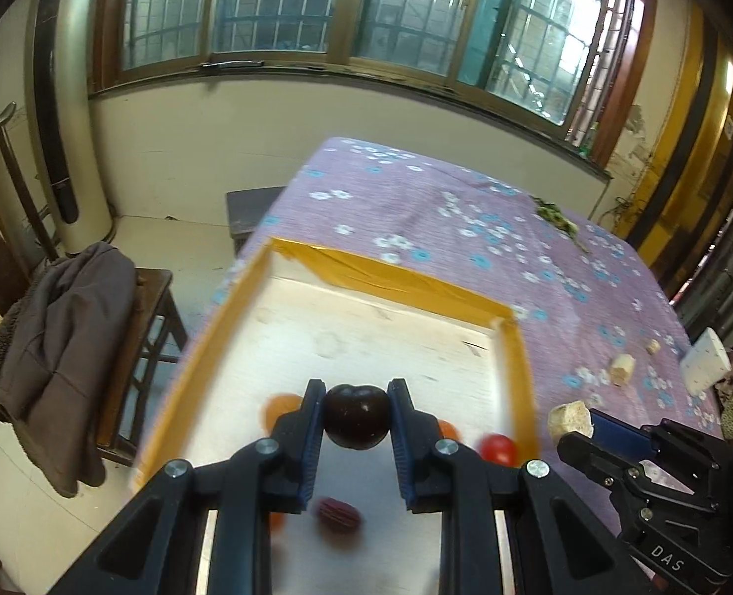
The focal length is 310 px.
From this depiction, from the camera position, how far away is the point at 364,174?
1.545 ft

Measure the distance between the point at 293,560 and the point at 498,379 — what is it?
8.51 inches

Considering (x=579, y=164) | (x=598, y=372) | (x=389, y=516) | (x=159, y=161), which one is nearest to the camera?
(x=389, y=516)

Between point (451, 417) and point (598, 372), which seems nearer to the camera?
point (451, 417)

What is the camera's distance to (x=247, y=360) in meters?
0.205

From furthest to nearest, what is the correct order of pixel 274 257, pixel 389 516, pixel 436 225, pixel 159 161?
1. pixel 159 161
2. pixel 436 225
3. pixel 274 257
4. pixel 389 516

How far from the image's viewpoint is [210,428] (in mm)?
164

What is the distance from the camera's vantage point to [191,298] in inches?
45.57

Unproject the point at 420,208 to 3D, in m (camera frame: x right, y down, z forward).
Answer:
(0.079, -0.131, 0.428)

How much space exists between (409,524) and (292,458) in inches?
5.41

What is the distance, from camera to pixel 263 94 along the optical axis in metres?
1.011

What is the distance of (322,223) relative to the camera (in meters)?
0.351

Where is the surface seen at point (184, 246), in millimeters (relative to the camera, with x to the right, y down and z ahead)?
(-933, -273, 1359)

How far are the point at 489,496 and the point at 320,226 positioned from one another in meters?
0.328

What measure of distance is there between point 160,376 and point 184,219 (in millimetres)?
998

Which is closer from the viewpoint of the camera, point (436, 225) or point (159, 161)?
point (436, 225)

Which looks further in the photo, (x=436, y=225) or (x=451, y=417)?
(x=436, y=225)

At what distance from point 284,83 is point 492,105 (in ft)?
2.914

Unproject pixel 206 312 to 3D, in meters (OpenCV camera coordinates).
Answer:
(-0.137, 0.012, 0.237)

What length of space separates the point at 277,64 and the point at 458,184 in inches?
40.41

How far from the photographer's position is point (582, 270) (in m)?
0.444

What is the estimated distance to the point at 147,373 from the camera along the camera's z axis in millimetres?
534

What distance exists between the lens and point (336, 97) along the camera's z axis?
3.380 ft
